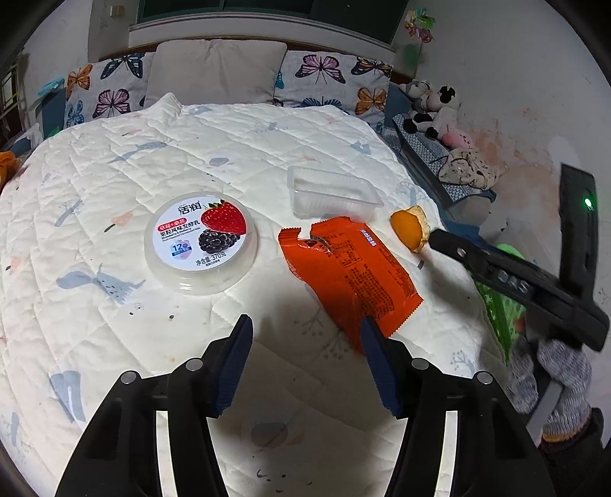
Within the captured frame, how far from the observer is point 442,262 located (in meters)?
0.229

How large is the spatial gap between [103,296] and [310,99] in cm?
101.6

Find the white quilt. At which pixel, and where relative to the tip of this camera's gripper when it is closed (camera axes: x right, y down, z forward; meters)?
(114, 306), offset (-0.140, -0.001, -0.002)

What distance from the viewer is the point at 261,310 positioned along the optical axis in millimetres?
159

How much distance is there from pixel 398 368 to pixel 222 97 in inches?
40.23

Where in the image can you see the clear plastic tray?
[332, 191]

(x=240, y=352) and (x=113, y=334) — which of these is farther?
(x=113, y=334)

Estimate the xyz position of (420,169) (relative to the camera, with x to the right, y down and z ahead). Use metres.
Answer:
(0.572, -0.447, 1.001)

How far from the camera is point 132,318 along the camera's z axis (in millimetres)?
129

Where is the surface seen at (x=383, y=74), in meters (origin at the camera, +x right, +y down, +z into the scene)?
(0.380, -0.889, 0.821)

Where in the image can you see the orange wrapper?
[349, 268]

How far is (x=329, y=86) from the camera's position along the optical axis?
0.811 m

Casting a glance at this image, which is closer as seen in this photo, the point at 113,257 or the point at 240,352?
the point at 240,352

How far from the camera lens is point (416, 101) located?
0.978 m

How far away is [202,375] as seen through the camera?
69 millimetres

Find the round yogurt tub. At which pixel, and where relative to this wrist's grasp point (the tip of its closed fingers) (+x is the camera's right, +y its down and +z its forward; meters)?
[201,241], offset (-0.073, -0.048, 0.026)

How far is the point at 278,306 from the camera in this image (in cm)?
16.3

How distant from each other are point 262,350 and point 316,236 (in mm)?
95

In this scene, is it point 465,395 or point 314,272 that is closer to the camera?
point 465,395

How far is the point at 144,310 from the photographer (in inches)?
5.32

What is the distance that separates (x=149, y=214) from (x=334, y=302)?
0.181 m
